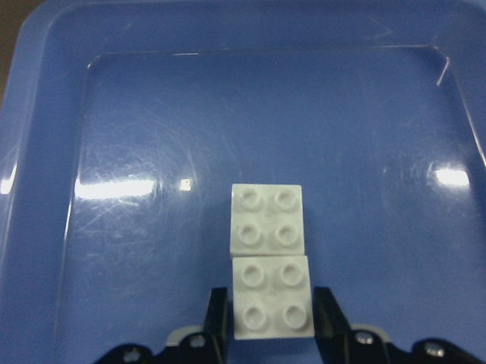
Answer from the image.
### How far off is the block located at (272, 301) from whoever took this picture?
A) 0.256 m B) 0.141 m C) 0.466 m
B)

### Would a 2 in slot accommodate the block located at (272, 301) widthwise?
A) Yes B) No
A)

